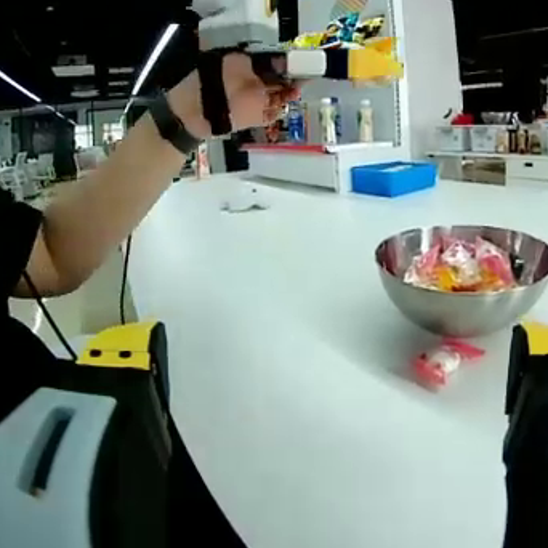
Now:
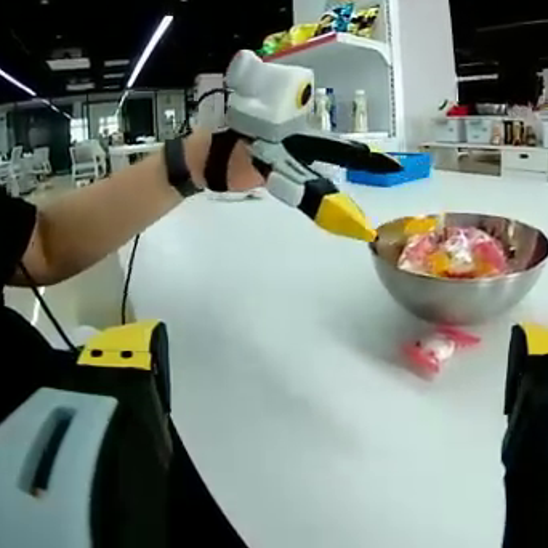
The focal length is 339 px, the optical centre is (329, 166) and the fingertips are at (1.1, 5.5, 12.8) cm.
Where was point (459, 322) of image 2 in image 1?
[464, 335]
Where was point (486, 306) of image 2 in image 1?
[492, 319]
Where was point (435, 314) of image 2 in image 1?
[440, 327]
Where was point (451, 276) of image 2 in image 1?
[457, 289]
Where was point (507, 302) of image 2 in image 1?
[512, 314]
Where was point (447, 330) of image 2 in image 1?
[452, 343]
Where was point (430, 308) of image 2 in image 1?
[436, 321]
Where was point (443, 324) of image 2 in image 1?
[448, 336]
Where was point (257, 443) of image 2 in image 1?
[261, 451]
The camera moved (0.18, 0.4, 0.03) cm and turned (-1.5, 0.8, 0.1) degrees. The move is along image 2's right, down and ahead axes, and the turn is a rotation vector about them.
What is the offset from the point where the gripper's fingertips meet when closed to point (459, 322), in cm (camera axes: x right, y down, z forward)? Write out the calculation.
Match in image 1: (464, 335)
Lens distortion: too large to triangulate
Depth by eye: about 27.7 cm
Right of the camera: about 12.2 cm
Down from the camera: about 14.7 cm
From the fingertips = (right, down, depth) - fingertips = (12.2, 14.7, 27.7) - (1.1, 5.5, 12.8) = (11.1, 9.2, 14.9) cm
Is that point where the fingertips would close? no
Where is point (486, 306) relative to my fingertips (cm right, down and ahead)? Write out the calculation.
Match in image 1: (492, 319)
Lens distortion: too large to triangulate
Depth by eye: about 25.5 cm
Right of the camera: about 13.7 cm
Down from the camera: about 12.3 cm
From the fingertips = (right, down, depth) - fingertips = (13.7, 12.3, 25.5) - (1.1, 5.5, 12.8) = (12.6, 6.8, 12.7) cm
Is that point where the fingertips would close? no
